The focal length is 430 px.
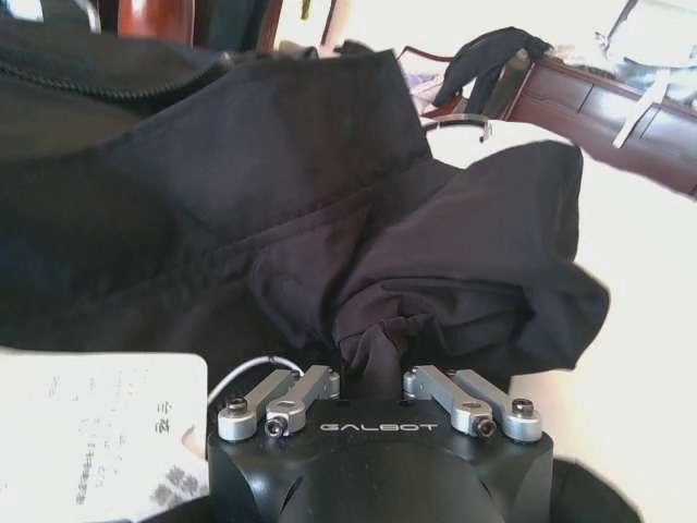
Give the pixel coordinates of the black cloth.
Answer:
[370,339]

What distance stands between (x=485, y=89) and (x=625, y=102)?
76.1 centimetres

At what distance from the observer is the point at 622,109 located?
2.357 m

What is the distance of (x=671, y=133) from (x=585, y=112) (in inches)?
17.46

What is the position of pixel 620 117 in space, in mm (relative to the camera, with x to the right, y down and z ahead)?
(1552, -831, 2371)

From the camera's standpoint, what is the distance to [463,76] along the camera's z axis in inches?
100.62

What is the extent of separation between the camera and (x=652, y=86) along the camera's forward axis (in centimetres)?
222.9

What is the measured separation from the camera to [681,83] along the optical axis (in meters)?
2.202

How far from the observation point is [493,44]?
2415 mm

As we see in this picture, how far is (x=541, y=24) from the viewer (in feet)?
9.674

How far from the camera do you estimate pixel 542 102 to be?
2614 mm

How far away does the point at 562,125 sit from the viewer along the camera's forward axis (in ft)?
8.416

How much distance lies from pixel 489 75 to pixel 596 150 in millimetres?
764

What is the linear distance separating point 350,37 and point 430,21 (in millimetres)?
844

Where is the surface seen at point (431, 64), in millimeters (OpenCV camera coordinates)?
(706, -1609, 3407)
